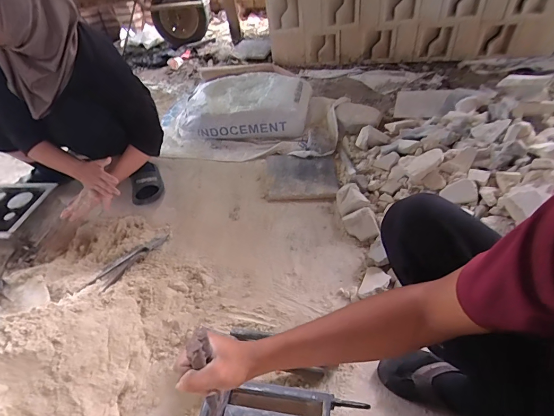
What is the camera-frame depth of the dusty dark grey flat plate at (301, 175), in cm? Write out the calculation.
Edges: (265, 178), (337, 178)
Real size across the line of sight ≈ 27.0 cm
Size in the image = 337 - 265 = 72 px
Focal length ≈ 330 px
Distance = focal length * real size / size in the image = 330 * 27.0 / 72 = 123.8 cm
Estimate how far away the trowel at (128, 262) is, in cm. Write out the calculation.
Edges: (76, 291), (169, 234)
Real size across the line of sight ≈ 31.0 cm
Size in the image = sqrt((169 - 76)^2 + (291 - 234)^2) = 109 px
Distance = focal length * real size / size in the image = 330 * 31.0 / 109 = 93.9 cm
